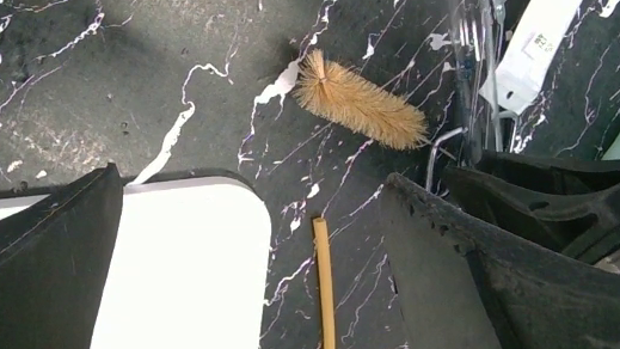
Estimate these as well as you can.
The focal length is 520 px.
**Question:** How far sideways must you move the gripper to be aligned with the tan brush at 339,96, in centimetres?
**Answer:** right by 4.2 cm

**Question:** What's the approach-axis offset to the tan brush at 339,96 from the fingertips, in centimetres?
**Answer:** 8.0 cm

